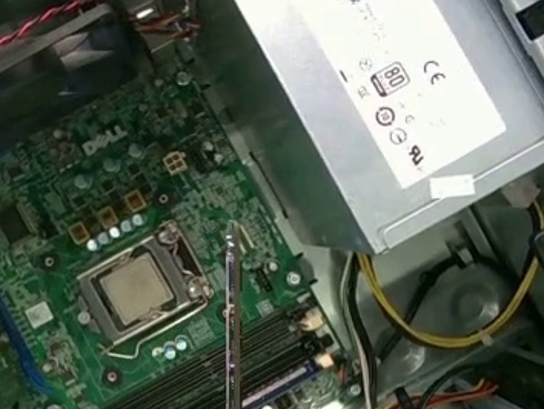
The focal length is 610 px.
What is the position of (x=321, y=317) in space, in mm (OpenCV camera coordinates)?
(28, 64, 353)

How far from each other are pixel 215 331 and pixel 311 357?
0.180ft

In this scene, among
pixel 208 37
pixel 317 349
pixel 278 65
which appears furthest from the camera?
pixel 317 349

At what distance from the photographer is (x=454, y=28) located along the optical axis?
0.222m

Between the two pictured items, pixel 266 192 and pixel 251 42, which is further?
pixel 266 192

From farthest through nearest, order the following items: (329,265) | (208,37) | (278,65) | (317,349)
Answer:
(329,265) > (317,349) > (208,37) > (278,65)

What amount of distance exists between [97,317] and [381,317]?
0.165m

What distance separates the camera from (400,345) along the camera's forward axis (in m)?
0.369

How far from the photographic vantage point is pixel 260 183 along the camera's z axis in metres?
0.360

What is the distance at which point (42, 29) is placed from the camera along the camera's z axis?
202 mm

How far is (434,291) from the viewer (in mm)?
374

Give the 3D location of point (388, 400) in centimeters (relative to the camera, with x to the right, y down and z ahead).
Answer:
(6.6, 11.3, 36.0)

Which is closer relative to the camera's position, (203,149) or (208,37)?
(208,37)

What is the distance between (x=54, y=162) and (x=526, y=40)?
0.244m

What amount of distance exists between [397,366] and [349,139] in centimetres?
19.7

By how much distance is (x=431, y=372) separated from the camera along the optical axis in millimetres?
368

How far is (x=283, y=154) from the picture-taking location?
27.8 centimetres

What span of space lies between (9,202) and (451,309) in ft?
0.872

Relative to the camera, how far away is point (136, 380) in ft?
1.113

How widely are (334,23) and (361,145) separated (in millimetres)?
44

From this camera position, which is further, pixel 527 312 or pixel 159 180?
pixel 527 312

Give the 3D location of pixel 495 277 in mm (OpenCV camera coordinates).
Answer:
(131, 43, 378)

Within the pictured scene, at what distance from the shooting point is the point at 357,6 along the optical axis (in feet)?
0.718
